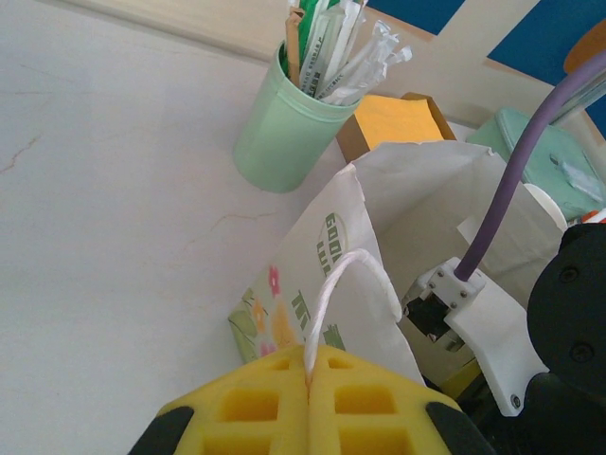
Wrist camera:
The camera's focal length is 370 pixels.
depth at the spot at pixel [106, 257]: 35.7cm
nearer item, the spot at pixel [358, 395] vs the pale green tumbler at [284, 134]: the spot at pixel [358, 395]
Euclidean the pale green tumbler at [284, 134]–the spot at pixel [584, 150]: 73.7cm
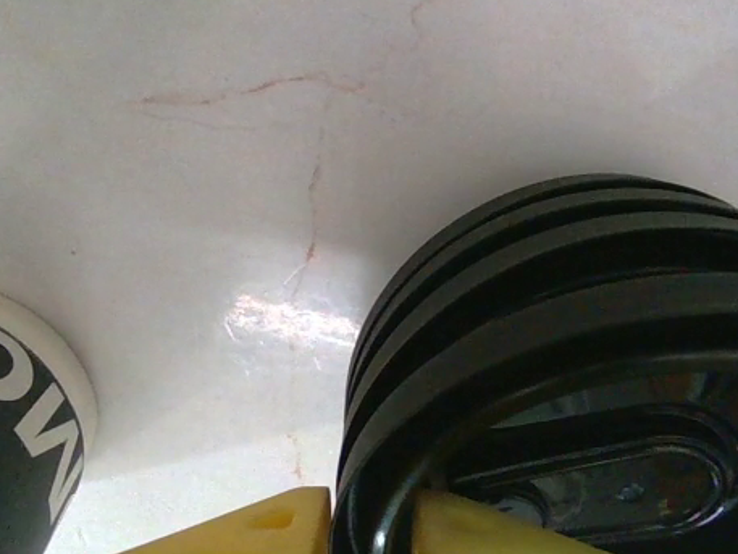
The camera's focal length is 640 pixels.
depth at the top lid at [611, 462]: 9.7cm
nearer item, the spot at pixel [624, 50] vs the spot at pixel [286, 309]: the spot at pixel [624, 50]
Euclidean the top lid at [611, 462]–the spot at pixel [302, 176]: 7.6cm
